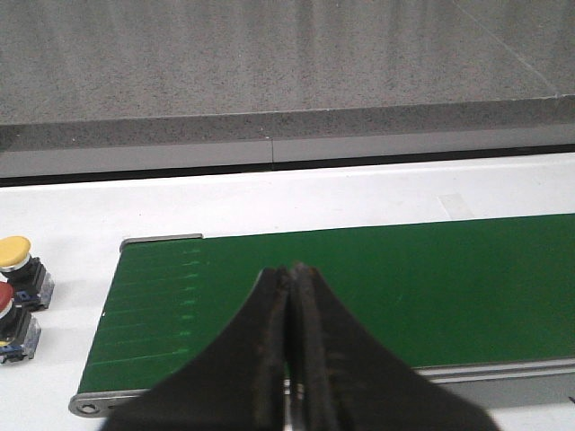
How far forward along the gripper's axis does the yellow button located at x=14, y=247 sit relative to the gripper's fingertips?
A. 18.0 centimetres
B. 28.3 centimetres
C. 44.2 centimetres
D. 11.5 centimetres
B. 28.3 centimetres
How far forward along the gripper's axis does the red button located at x=6, y=292 sit relative to the gripper's fingertips?
A. 23.4 centimetres
B. 48.1 centimetres
C. 99.0 centimetres
D. 203.8 centimetres
A. 23.4 centimetres
Which way to the red button located at x=6, y=292 from the tool tip, left or right?
A. left
B. right
A. left
Checking alignment with the yellow button located at x=14, y=247: does the arm go left or right?
A. left
B. right
A. left
